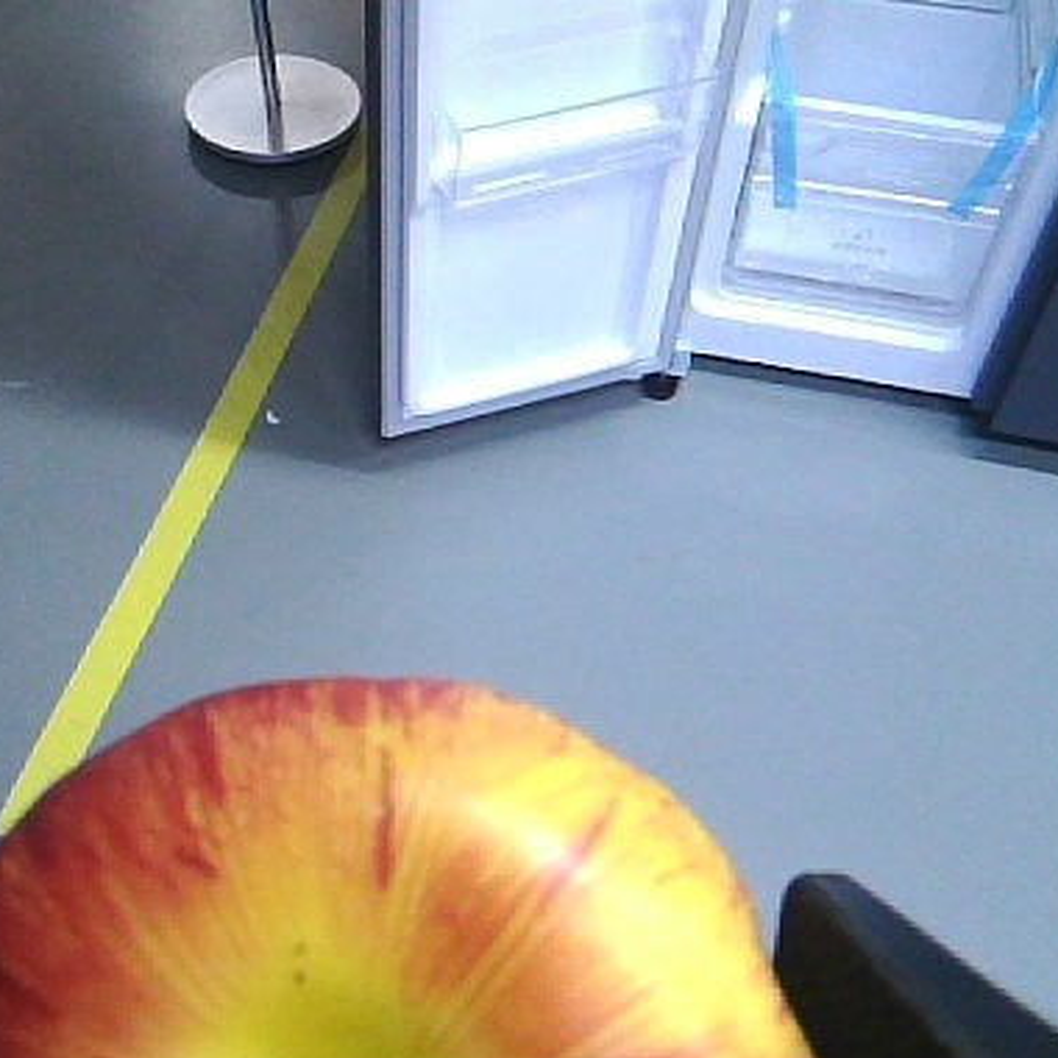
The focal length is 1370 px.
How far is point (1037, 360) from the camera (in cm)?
157.2
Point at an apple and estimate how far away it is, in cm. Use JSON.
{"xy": [354, 1009], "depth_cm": 9.4}
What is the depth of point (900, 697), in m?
1.458
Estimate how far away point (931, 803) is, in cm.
137.7
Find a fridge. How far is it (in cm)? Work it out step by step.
Location: (633, 187)
Edges: (380, 218), (1051, 218)
Apparent size = 1051 - 380 = 671 px
True size ≈ 74.2 cm
Distance from the camera = focal length × true size / apparent size = 1370 × 74.2 / 671 = 151.5 cm
